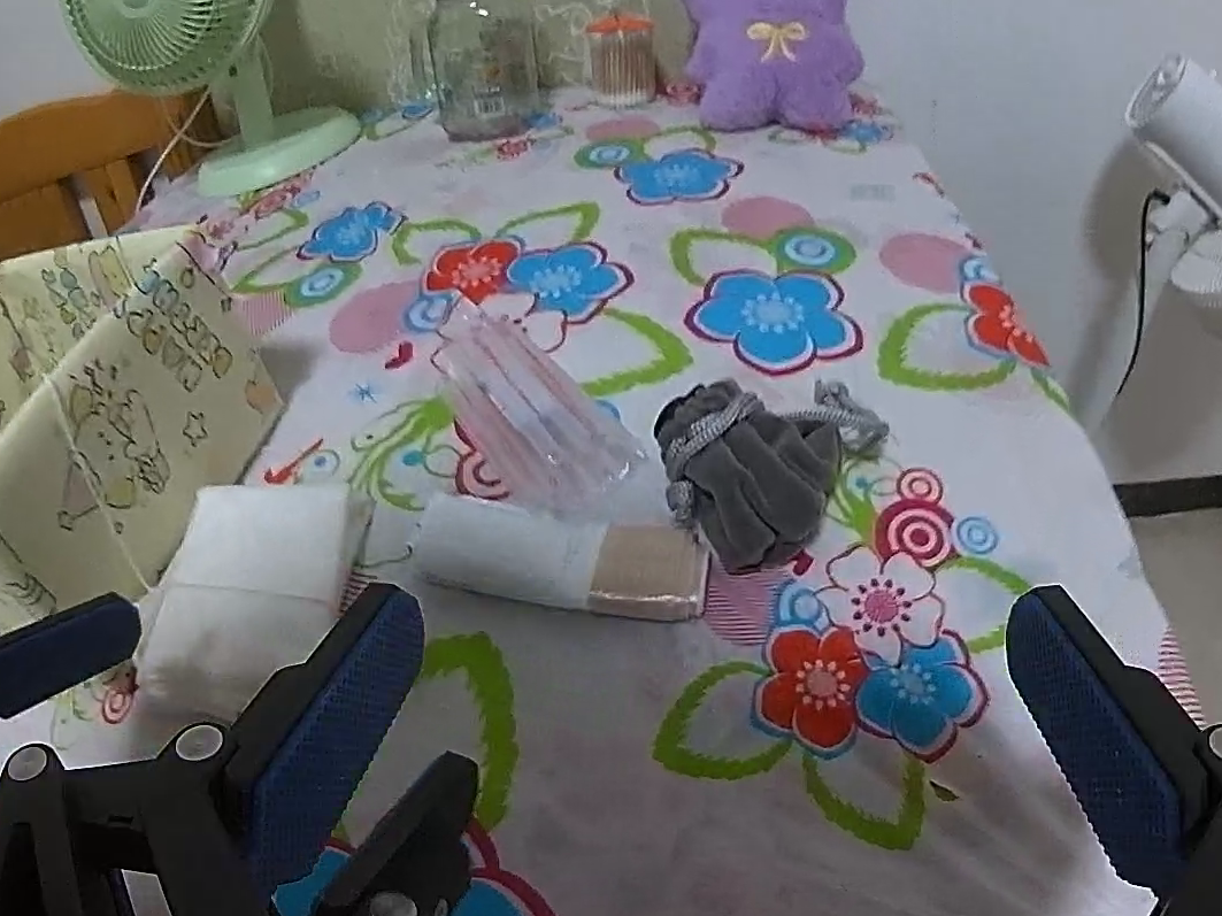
1. If someone said the small swab jar at pixel (622, 56) is nearer the camera than the grey drawstring pouch at pixel (751, 467), would they be right or wrong?
wrong
2. Flicking between left and right images of a stereo camera here, which would appear to jump more: the grey drawstring pouch at pixel (751, 467) or the small swab jar at pixel (622, 56)?
the grey drawstring pouch
3. In OpenGL-style texture coordinates with v = 0 at the bottom of the image, which has the smaller v, the grey drawstring pouch at pixel (751, 467) or the small swab jar at pixel (622, 56)?
the grey drawstring pouch
